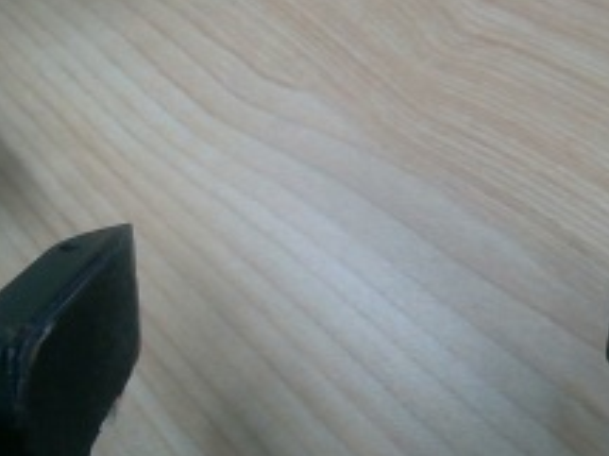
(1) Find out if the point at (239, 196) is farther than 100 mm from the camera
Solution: yep
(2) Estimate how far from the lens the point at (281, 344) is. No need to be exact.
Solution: 123 mm
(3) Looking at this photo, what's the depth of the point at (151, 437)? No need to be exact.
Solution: 115 mm
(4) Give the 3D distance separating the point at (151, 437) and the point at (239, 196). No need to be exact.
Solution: 57 mm
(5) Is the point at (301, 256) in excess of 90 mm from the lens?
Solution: yep
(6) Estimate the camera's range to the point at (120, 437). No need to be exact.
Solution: 116 mm
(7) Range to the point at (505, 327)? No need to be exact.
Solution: 120 mm
